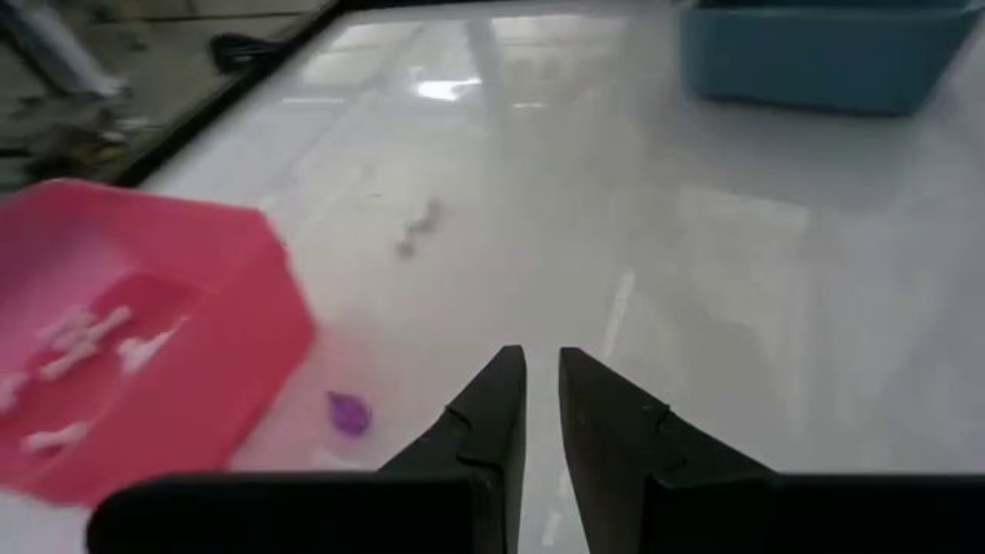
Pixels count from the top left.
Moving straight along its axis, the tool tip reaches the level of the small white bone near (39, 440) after 3.7 inches.
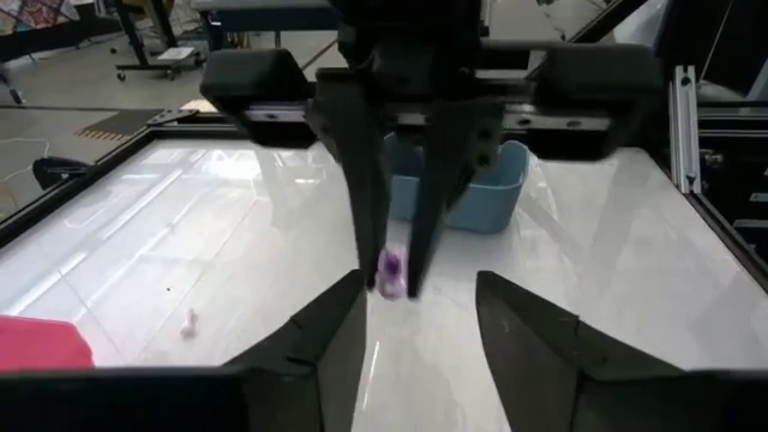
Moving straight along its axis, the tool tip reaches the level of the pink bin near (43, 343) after 4.0 inches.
